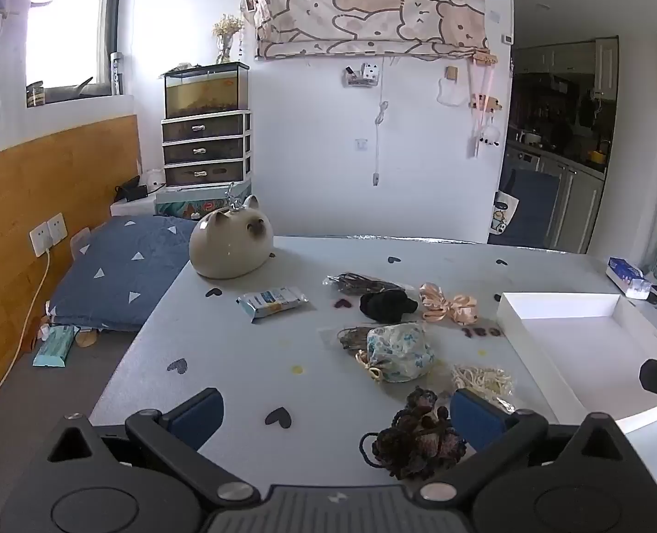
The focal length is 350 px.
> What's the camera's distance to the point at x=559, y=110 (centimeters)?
268.0
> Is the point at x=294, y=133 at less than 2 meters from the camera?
Yes.
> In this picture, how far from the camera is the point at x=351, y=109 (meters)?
1.374
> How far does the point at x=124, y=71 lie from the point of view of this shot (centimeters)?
121.7
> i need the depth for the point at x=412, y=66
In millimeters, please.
1268
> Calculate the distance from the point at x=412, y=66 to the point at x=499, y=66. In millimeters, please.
412
